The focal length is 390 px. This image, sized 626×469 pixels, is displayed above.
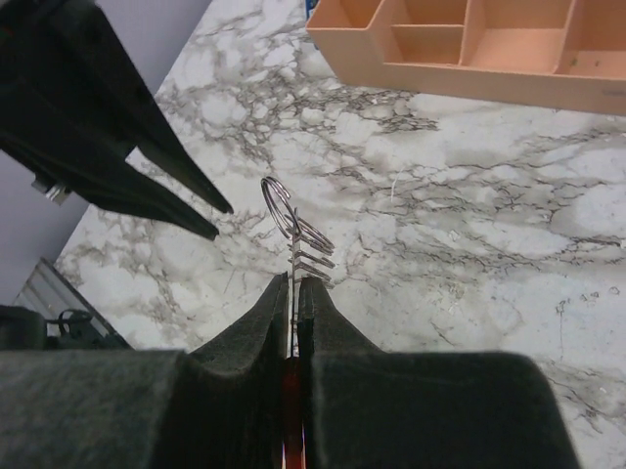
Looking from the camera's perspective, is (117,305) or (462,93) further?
(117,305)

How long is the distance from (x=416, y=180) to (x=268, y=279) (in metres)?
0.188

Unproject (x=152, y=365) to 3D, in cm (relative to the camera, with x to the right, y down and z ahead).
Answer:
(-1.4, 1.1, 3.3)

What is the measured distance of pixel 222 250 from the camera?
0.475 meters

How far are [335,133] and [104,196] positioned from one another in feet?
0.960

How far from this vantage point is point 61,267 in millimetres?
651

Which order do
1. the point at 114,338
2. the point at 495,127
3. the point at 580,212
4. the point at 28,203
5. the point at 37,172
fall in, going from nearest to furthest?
1. the point at 37,172
2. the point at 580,212
3. the point at 495,127
4. the point at 114,338
5. the point at 28,203

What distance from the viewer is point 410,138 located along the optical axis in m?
0.400

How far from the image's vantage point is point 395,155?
0.401 m

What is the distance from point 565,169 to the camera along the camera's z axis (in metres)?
0.315

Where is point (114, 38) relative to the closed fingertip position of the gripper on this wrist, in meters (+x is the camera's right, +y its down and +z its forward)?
(-0.082, -0.107, 0.021)

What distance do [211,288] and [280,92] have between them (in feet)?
0.923

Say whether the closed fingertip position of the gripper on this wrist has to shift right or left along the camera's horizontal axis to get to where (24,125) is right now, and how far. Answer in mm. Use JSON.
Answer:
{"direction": "left", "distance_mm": 110}

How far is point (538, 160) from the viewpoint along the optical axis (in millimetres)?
328

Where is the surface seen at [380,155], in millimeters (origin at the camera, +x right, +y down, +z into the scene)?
(70, -86, 410)

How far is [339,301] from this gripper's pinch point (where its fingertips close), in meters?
0.230

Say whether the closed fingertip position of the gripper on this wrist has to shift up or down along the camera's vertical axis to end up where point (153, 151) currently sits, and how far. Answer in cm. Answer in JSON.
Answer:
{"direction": "up", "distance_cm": 6.4}

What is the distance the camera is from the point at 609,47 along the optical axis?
0.326m

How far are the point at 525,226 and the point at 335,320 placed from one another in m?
0.277

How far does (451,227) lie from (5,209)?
69.3 centimetres

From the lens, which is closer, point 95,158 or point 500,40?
point 95,158

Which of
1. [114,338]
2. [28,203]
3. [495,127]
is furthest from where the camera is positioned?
[28,203]

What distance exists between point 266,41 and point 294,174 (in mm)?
266

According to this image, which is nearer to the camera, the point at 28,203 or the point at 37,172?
the point at 37,172

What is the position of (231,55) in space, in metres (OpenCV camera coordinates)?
(-0.137, -0.296, 0.626)

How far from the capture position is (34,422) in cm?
3.0

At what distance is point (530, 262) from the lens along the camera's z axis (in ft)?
0.995
